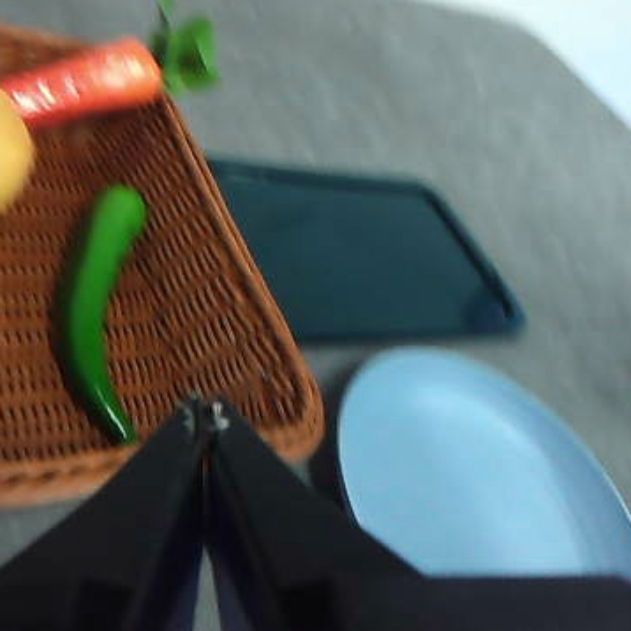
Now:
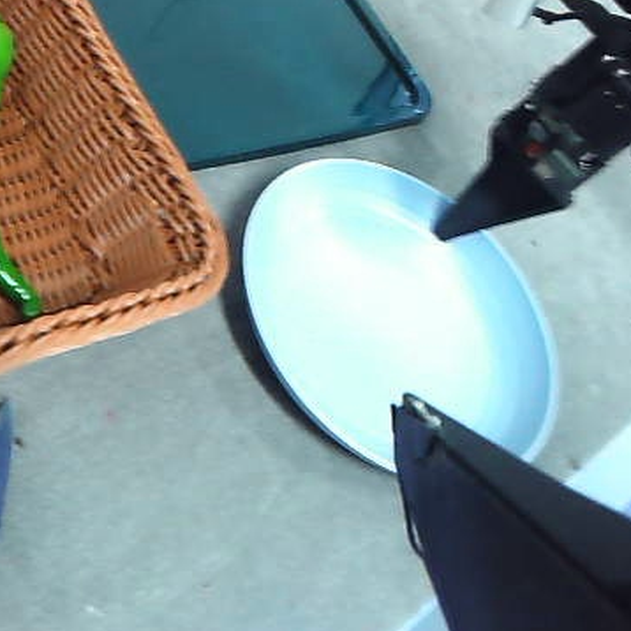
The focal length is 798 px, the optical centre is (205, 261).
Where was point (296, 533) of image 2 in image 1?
out of view
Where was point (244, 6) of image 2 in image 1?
[349, 215]
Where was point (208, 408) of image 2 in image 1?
hidden
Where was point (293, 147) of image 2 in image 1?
[388, 341]
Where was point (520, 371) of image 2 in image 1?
hidden
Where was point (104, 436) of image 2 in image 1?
hidden
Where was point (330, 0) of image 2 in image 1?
[430, 222]
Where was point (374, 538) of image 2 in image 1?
out of view
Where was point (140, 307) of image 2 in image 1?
hidden
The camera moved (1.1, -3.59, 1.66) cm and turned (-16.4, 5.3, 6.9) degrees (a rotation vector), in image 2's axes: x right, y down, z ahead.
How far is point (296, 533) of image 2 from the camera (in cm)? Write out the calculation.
In image 1: out of view, so can't triangulate
Estimated depth: about 36.6 cm
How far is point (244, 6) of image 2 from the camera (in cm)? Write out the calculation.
In image 1: (349, 215)
Lens distortion: small
Without the rotation = (349, 215) rotated by (16.4, -5.3, -6.9) degrees = (259, -36)
Parallax in y = -36 - 6 = -42 px
Pixels from centre = -36 - 261 = -297 px
Depth = (focal length * move down - pixels from centre * move ahead) / parallax = (798 * (-3.59) - (-297) * 1.66) / (-42) = (-2864.82 - (-493.02)) / (-42) = -2371.8 / (-42) = 56.5 cm
